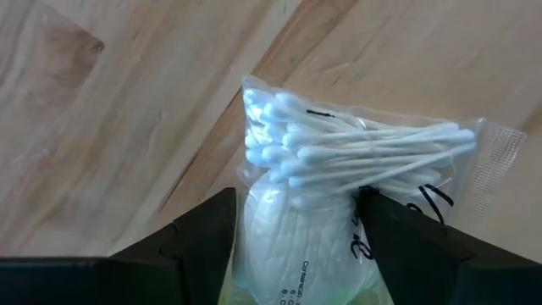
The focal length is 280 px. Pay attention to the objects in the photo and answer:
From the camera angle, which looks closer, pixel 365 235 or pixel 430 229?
pixel 430 229

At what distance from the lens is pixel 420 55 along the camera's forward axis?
0.329 ft

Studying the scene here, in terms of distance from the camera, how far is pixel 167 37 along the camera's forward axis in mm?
91

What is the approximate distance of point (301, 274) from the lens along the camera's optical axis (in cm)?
9.7

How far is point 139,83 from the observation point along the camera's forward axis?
0.096 metres

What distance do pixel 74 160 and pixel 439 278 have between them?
12.3 cm

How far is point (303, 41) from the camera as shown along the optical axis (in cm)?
9.5

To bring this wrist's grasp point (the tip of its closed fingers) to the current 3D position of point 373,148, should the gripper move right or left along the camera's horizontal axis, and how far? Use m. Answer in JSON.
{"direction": "right", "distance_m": 0.024}

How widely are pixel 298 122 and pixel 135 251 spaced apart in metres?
0.058

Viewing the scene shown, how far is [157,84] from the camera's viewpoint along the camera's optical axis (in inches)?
3.78

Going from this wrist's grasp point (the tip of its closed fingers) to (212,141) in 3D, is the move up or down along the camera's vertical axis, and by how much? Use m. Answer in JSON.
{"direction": "up", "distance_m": 0.024}

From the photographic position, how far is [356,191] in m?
0.098

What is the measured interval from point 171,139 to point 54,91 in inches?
1.65

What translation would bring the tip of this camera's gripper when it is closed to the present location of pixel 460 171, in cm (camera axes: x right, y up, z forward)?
(7.0, 1.2, 0.6)

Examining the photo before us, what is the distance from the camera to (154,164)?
10.6cm

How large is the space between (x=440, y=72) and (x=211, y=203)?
97mm

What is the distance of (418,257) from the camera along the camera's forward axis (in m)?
0.068

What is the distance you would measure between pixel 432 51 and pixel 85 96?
12.6 centimetres

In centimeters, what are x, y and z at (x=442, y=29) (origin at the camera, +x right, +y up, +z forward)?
(6.1, 4.5, 9.8)

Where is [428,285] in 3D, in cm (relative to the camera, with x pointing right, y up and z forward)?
(3.7, -3.1, 6.5)

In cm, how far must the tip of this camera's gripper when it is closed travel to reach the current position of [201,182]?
4.0

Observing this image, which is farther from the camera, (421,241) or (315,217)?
(315,217)

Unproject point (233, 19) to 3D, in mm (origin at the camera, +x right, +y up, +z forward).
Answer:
(-13, 45, 91)

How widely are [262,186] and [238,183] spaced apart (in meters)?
0.019
